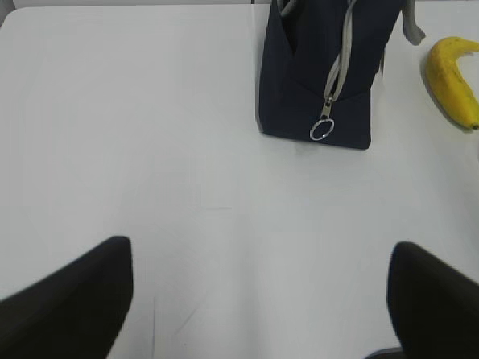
The approach-axis offset between the TCP and the banana at (455,80) is 36 centimeters.
In the left-right direction, the banana at (455,80) is displaced from the claw by 22 centimeters right.
In this camera frame, the fingers aim at the banana at (455,80) once they move up.
